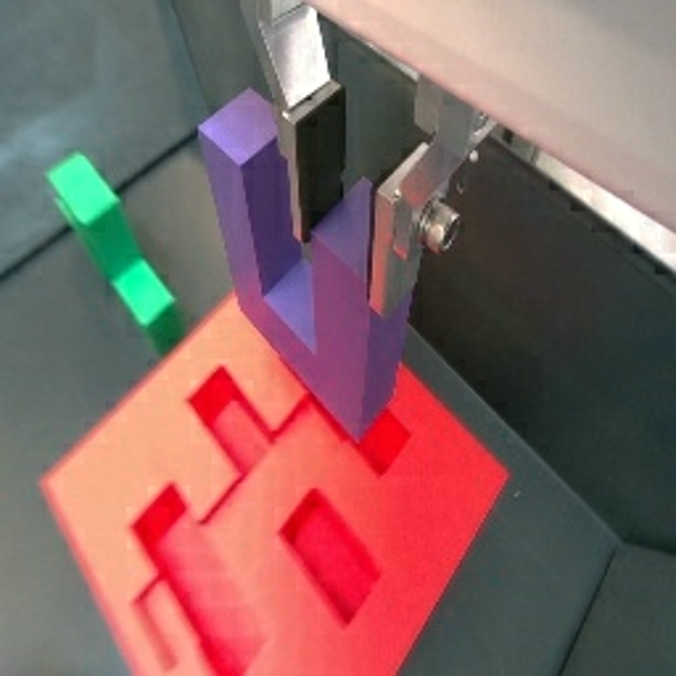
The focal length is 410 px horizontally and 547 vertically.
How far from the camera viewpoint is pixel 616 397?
28.2cm

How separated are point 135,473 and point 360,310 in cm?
20.8

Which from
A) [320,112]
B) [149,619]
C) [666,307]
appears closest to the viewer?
[320,112]

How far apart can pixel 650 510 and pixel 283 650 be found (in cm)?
26.7

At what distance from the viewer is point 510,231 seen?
28.4 centimetres

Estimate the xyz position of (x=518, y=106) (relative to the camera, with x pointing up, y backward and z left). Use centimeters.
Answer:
(2.9, -6.8, -3.1)

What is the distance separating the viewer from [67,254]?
1.414 feet

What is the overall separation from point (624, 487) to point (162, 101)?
21.28 inches

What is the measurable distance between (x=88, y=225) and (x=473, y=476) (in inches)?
12.66

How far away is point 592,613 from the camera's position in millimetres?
290

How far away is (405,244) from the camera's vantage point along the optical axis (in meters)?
0.119

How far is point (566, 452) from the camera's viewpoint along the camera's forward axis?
327 mm

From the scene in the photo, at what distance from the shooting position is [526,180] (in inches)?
10.03

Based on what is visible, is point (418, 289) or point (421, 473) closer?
point (421, 473)

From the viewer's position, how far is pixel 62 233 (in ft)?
1.453

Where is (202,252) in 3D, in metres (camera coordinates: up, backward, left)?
(0.068, -0.433, 0.135)

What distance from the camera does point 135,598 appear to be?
0.831 feet

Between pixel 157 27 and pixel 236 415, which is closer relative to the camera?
pixel 236 415

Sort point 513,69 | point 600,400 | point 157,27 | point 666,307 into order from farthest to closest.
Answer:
1. point 157,27
2. point 600,400
3. point 666,307
4. point 513,69

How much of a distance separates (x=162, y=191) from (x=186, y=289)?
0.114 meters

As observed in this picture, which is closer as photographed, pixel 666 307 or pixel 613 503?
pixel 666 307

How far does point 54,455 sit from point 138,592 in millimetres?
151

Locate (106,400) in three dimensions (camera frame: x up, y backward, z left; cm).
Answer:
(-4.2, -36.4, 19.9)
